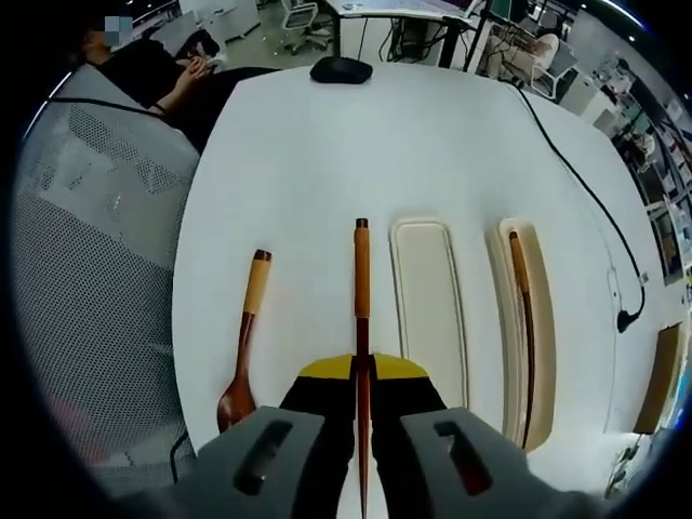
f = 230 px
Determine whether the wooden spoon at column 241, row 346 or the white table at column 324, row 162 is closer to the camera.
Should be the wooden spoon.
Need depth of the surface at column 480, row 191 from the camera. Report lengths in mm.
That's 217 millimetres.
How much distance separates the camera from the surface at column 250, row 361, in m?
Maybe 0.160 metres.
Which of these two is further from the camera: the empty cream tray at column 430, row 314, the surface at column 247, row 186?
Farther: the surface at column 247, row 186
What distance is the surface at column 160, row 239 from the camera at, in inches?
7.6 inches.
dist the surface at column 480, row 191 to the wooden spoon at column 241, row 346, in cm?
About 27.5 centimetres, straight-line.
